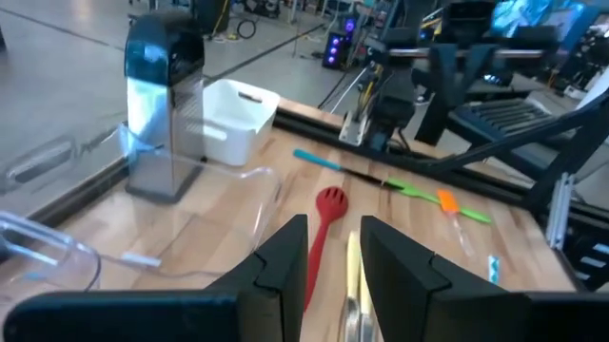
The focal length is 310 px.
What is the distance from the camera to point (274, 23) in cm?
525.4

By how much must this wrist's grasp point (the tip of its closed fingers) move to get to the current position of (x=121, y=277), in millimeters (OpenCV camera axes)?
(-214, 95, 225)

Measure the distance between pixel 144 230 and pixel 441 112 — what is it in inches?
33.42

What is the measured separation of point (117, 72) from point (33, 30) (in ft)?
3.663

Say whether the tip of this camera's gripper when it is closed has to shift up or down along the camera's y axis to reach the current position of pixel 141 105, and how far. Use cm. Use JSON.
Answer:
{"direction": "up", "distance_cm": 10.2}

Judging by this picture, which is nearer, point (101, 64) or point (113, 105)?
point (113, 105)

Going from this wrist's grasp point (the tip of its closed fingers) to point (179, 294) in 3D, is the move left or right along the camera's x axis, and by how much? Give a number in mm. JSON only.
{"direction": "left", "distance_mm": 25}

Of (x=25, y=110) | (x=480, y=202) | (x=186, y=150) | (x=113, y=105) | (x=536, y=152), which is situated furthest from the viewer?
(x=113, y=105)

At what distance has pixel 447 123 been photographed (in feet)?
2.987

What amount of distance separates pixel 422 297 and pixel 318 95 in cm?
327.8

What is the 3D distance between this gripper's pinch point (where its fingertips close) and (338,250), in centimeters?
34.7

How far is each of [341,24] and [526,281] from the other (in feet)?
14.609

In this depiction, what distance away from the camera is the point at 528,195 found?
0.652 meters

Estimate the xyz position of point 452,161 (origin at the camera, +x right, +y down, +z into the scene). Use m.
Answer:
(0.307, -0.025, 0.650)

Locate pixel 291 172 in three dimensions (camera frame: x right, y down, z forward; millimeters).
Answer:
(-29, -3, 577)

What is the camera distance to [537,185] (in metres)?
0.636

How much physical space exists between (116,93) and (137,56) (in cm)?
245.2

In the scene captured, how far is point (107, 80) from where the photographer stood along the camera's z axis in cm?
250.1

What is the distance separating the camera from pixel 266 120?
1.970 ft

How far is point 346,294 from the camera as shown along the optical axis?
38.1 centimetres

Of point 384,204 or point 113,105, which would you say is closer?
point 384,204

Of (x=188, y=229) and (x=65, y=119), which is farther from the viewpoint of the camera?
(x=65, y=119)

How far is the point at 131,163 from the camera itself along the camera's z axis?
0.419 metres

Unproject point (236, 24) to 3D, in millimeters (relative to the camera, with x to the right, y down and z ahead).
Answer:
(-1079, -2285, 4672)

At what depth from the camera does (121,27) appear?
359.1cm

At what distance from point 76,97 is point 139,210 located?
2.362m

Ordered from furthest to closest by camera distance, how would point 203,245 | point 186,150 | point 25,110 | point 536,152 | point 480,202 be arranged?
point 25,110
point 536,152
point 480,202
point 186,150
point 203,245
